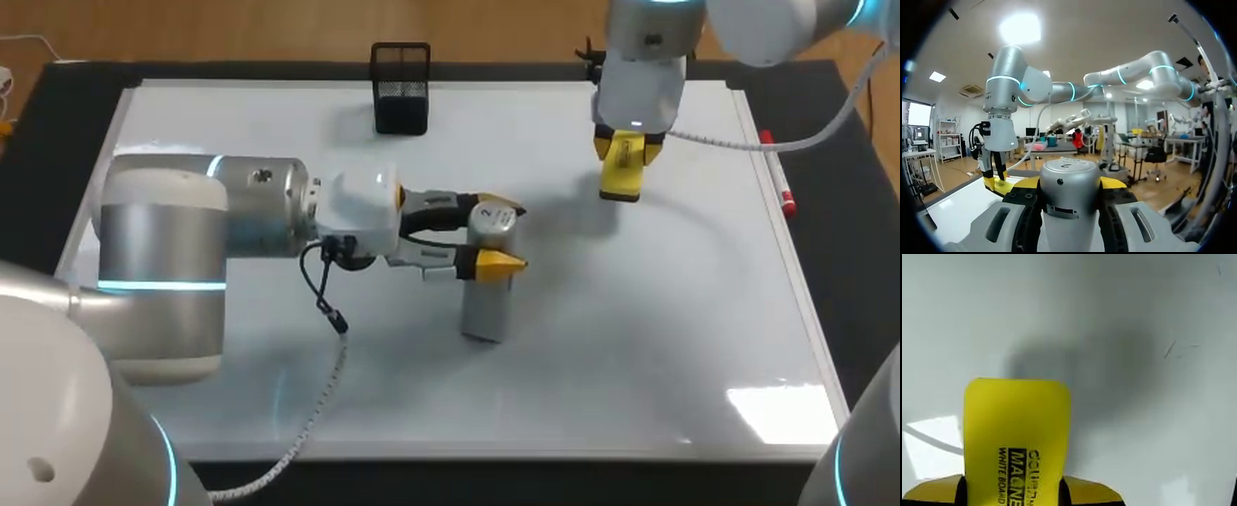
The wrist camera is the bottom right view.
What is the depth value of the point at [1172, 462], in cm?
I'd say 20.6 cm.
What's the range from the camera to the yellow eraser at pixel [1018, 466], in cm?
The camera is 10.2 cm from the yellow eraser at pixel [1018, 466].
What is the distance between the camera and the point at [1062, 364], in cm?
Estimated at 18.0 cm.
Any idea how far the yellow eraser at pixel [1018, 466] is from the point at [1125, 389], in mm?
roughly 116 mm
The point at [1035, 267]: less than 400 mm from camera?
yep
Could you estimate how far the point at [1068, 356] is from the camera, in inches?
I'd say 7.1 in.
